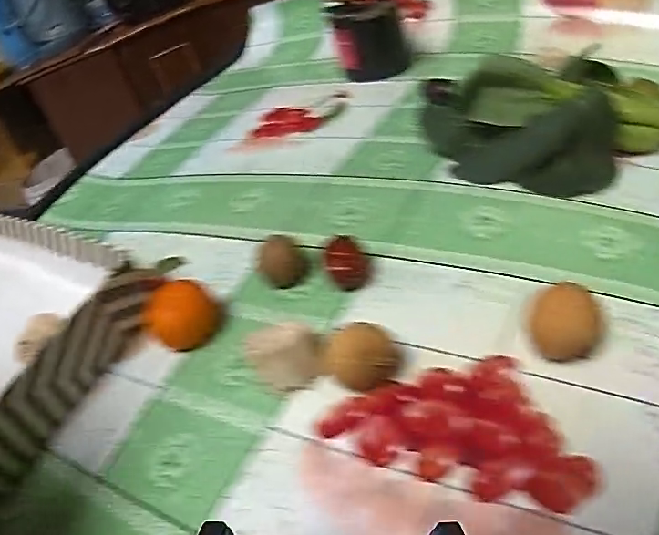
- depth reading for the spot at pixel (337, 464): 176 millimeters
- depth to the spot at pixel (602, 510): 138 millimeters
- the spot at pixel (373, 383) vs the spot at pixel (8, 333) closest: The spot at pixel (373, 383)
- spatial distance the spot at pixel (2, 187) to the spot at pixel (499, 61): 2333 millimeters
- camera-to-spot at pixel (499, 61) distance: 286 millimeters
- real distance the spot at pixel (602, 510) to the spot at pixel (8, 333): 310 millimeters
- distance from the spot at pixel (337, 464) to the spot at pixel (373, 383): 31 millimeters
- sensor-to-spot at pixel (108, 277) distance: 240 millimeters
